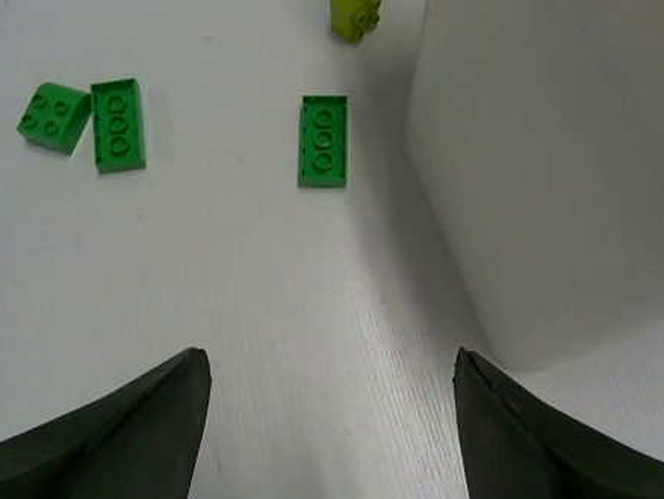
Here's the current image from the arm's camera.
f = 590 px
Give the depth of point [37, 334] relative to the camera. -> approx. 15.1 in
Give the depth of point [276, 27] relative to the camera. -> approx. 17.9 in
Give the depth of point [34, 9] relative to the camera. -> approx. 18.3 in
Give the depth of point [170, 37] relative to the camera. -> approx. 17.9 in
Give the depth of point [20, 179] relative to the camera. -> approx. 16.6 in
Give the depth of point [279, 209] relative to the camera. -> approx. 16.0 in
